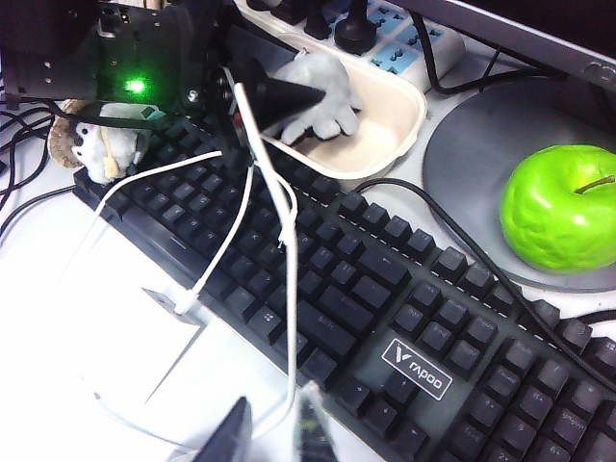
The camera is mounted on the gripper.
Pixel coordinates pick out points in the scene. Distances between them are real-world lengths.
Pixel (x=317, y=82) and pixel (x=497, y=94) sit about 0.17 meters from each other.
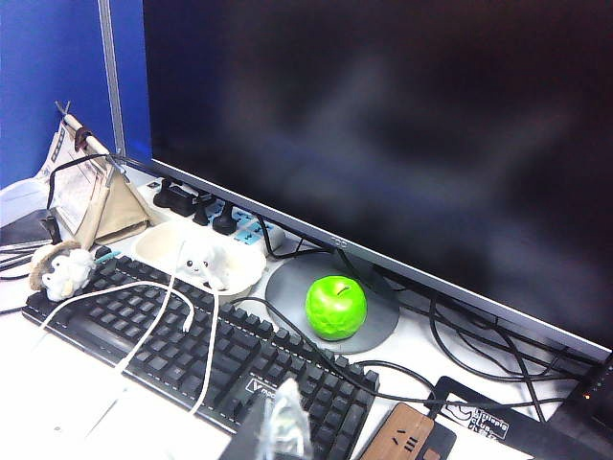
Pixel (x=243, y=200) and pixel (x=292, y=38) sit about 0.22 meters from each other.
